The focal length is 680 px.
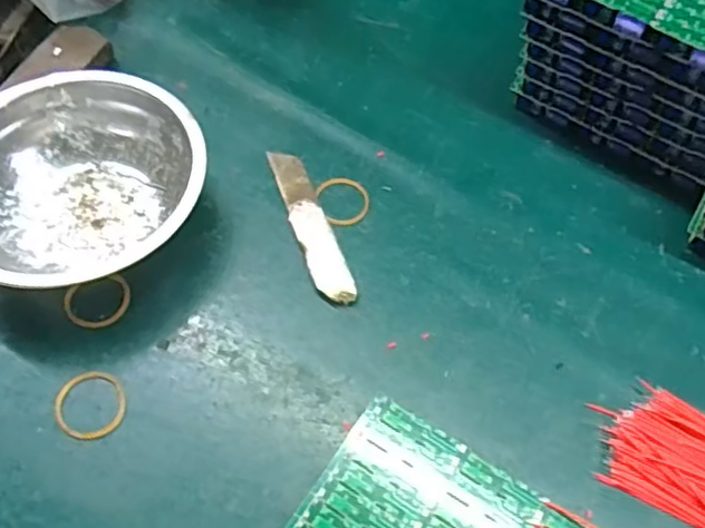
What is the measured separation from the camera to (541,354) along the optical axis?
13.26 inches

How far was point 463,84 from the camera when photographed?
0.424 meters

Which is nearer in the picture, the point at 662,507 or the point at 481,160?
the point at 662,507

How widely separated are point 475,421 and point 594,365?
0.068 meters

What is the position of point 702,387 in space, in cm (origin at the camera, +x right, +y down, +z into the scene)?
(17.0, 6.0, 33.0)

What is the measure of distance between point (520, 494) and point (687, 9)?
24.4 centimetres

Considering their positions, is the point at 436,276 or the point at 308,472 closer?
the point at 308,472

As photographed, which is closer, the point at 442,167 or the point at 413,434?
the point at 413,434

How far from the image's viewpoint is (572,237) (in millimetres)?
372

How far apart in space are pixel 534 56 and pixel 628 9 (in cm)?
6.1

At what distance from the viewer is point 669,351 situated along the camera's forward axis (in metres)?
0.340

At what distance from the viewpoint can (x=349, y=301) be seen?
1.127ft

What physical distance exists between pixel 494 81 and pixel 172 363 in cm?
25.6

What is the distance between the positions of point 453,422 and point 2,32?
0.346 metres

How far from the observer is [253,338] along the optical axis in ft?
1.095

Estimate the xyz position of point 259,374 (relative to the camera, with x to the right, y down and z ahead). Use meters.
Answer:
(-0.044, 0.052, 0.324)

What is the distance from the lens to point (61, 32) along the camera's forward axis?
1.353 ft

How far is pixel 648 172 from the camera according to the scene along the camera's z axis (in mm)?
395

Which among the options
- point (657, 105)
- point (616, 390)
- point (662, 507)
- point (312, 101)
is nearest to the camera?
point (662, 507)

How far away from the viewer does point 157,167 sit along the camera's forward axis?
0.375 meters

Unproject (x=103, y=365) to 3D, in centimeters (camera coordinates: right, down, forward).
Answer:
(-11.7, 4.8, 32.2)

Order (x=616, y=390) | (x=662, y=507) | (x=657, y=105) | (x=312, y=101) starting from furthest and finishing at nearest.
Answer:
(x=312, y=101) > (x=657, y=105) > (x=616, y=390) > (x=662, y=507)

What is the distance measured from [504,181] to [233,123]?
0.529 feet
